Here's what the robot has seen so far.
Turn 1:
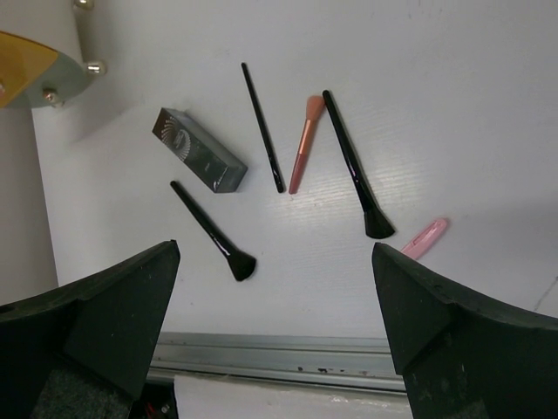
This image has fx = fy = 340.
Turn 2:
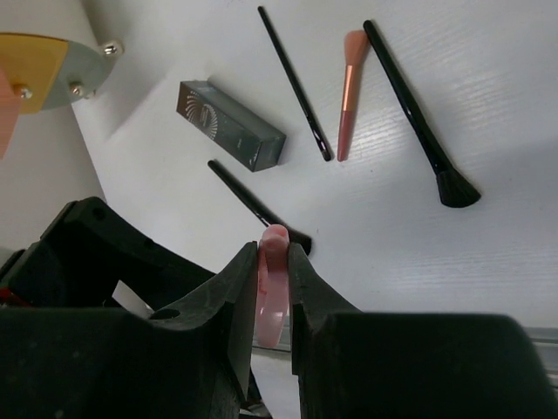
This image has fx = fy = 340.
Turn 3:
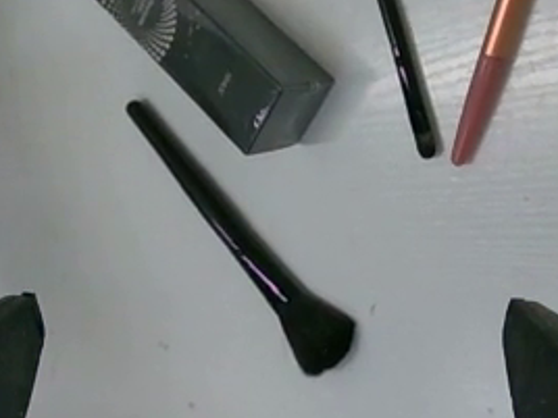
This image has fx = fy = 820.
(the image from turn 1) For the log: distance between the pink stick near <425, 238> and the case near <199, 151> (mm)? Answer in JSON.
{"answer_mm": 287}
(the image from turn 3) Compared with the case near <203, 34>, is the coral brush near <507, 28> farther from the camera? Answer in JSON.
{"answer": false}
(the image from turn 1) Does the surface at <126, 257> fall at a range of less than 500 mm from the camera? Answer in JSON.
{"answer": false}
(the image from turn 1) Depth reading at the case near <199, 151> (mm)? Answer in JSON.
{"answer_mm": 438}
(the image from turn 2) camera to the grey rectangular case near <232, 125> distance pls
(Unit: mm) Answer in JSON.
{"answer_mm": 374}
